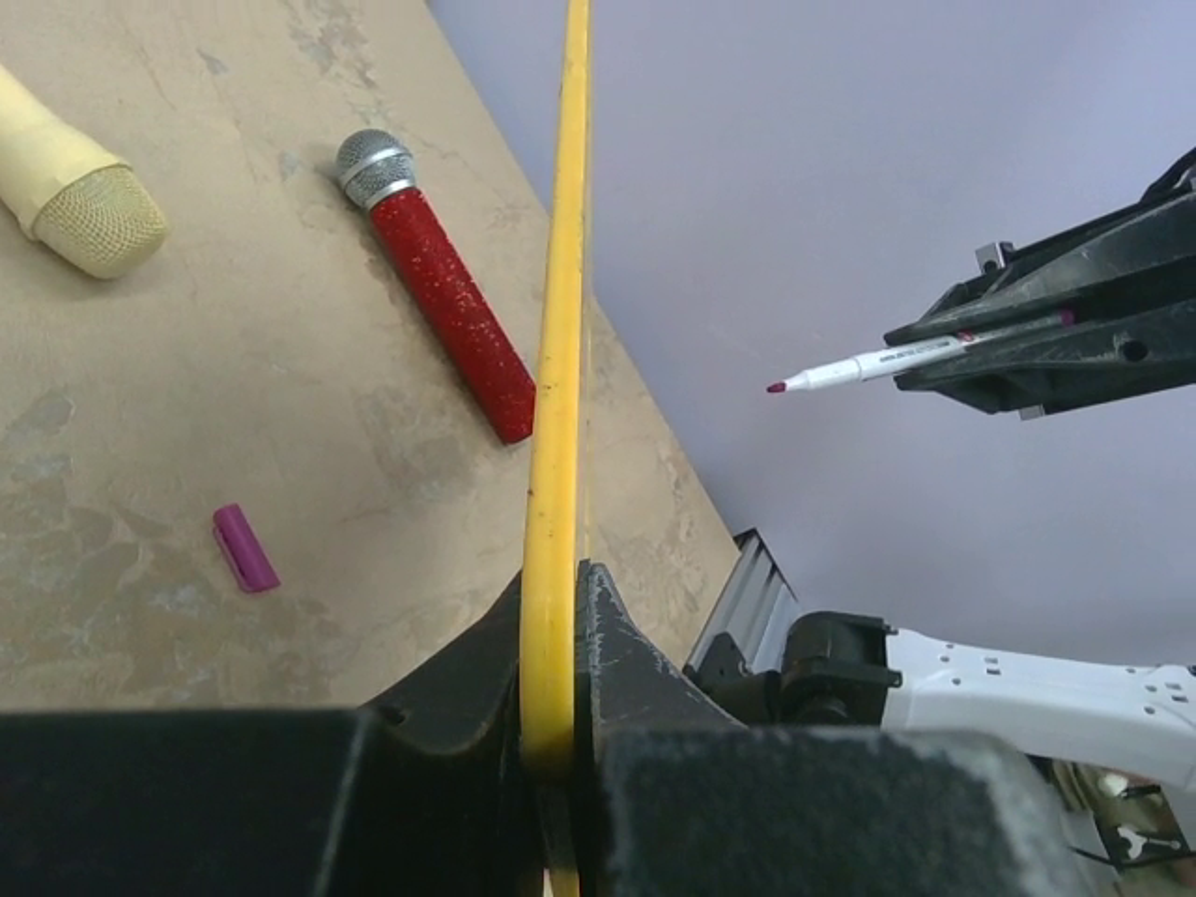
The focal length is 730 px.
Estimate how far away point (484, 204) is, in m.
0.647
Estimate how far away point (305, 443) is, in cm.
38.0
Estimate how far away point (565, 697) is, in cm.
7.9
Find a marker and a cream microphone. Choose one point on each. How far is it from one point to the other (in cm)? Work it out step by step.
Marker: at (899, 359), depth ≈ 26.8 cm
Cream microphone: at (77, 197), depth ≈ 28.9 cm
Gap in the image plane ≈ 32.8 cm
Depth gap = 28.9 - 26.8 = 2.1 cm
Distance = √(gap in the image plane² + depth gap²) = √(32.8² + 2.1²) = 32.9 cm
